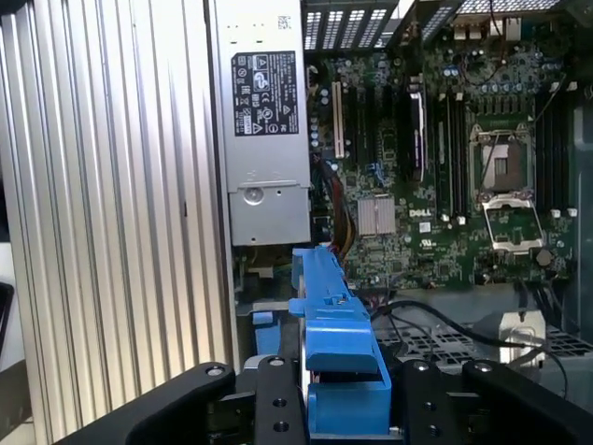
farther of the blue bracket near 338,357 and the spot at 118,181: The spot at 118,181
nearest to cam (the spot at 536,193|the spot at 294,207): The spot at 294,207
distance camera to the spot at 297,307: 14.6cm
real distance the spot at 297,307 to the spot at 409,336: 37.5cm
